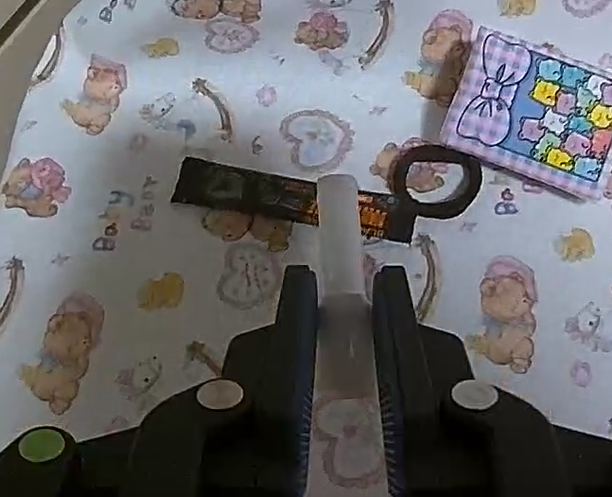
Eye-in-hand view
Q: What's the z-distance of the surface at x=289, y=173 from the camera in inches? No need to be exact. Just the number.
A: 10
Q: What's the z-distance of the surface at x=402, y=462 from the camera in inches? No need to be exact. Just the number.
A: 3
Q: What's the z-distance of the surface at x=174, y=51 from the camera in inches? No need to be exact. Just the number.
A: 10
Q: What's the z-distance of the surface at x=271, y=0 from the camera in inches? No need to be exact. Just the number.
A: 9
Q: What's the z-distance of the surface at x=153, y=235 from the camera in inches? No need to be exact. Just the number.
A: 9
